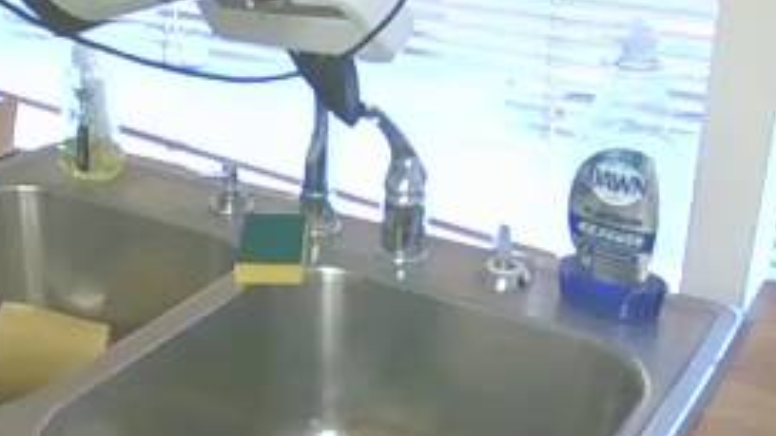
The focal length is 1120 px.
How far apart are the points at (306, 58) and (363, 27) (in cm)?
11.4
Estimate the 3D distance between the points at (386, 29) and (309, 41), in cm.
8.3
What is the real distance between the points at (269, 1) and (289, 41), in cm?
5.7
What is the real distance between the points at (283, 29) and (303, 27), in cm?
2.6
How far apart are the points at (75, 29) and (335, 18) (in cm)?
19.3
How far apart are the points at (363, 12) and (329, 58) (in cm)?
9.9
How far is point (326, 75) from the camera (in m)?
0.92
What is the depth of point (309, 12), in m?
0.85
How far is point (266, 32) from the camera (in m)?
0.91
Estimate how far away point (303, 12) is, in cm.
85.7
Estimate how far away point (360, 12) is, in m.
0.80
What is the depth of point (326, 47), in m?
0.87
